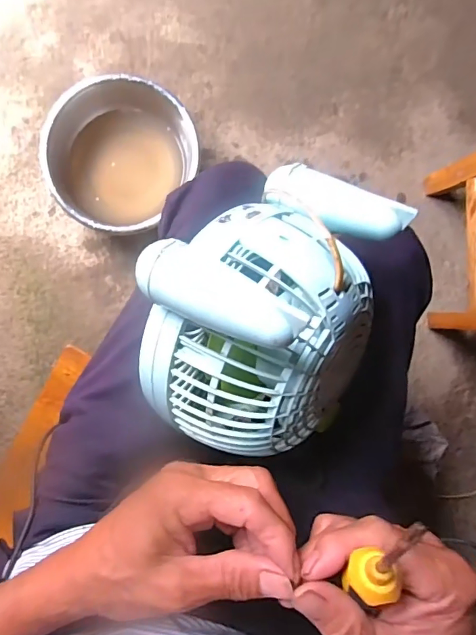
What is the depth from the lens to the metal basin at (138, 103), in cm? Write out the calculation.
Opposite edges: (38, 154), (200, 154)
Physical span parallel to the image plane ≈ 32.0 cm
Span in pixels = 200 - 38 = 162 px
Focal length ≈ 440 px
Distance = focal length · physical span / span in pixels = 440 · 32.0 / 162 = 86.9 cm
